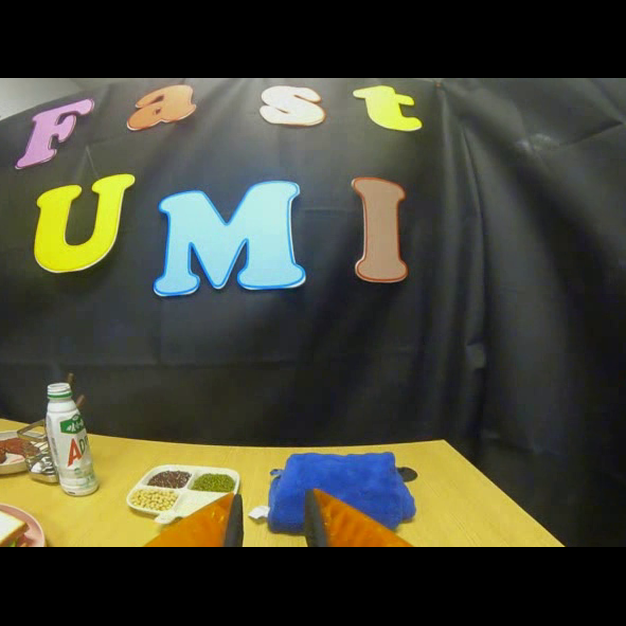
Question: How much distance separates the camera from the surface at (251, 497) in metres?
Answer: about 0.450m

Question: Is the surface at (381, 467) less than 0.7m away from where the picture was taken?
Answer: yep

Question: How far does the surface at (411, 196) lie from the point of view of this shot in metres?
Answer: about 0.836m

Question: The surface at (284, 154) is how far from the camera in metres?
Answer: about 0.815m

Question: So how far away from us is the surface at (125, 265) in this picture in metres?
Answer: about 0.764m

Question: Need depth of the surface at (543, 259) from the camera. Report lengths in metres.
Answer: about 0.653m

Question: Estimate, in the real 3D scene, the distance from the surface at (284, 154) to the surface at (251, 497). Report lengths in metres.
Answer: about 0.875m

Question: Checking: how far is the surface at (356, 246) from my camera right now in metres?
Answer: about 0.814m

